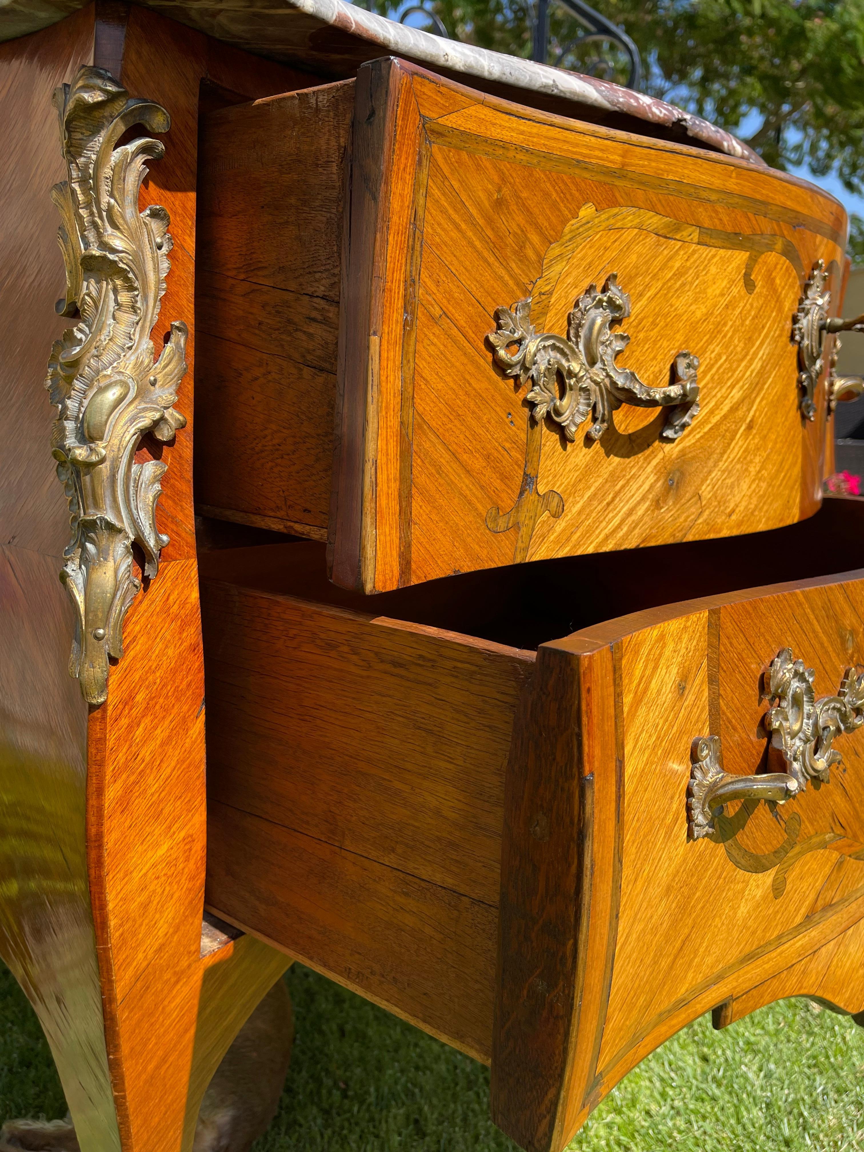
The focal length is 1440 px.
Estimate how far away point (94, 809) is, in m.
0.626
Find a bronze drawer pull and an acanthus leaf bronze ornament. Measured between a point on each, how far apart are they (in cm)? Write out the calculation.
Bronze drawer pull: at (588, 365), depth ≈ 66.8 cm
Acanthus leaf bronze ornament: at (111, 362), depth ≈ 60.0 cm
Offset in the image plane ≈ 20.6 cm
Depth offset = 66.8 − 60.0 = 6.8 cm
Straight-line distance = √(offset in the image plane² + depth offset²) = √(20.6² + 6.8²) = 21.7 cm
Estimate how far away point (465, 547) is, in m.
0.632
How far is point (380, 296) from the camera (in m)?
0.573
